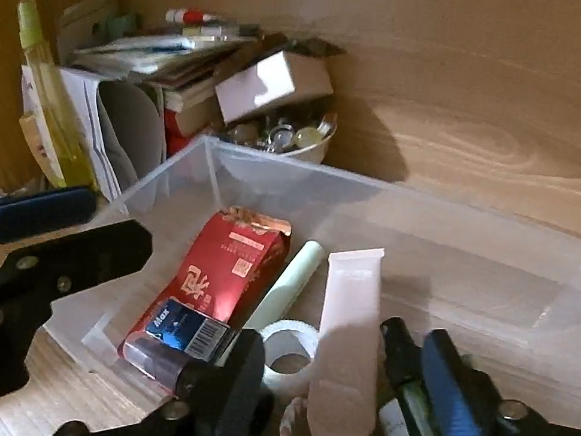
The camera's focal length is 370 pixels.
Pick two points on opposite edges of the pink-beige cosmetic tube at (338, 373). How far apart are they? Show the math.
True size: about 3.0 cm
Edges: (312, 372), (376, 375)
Size in pixels = sqrt((376 - 312)^2 + (375 - 372)^2) = 64 px
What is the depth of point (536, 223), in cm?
30.1
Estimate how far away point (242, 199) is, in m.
0.256
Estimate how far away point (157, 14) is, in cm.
32.9
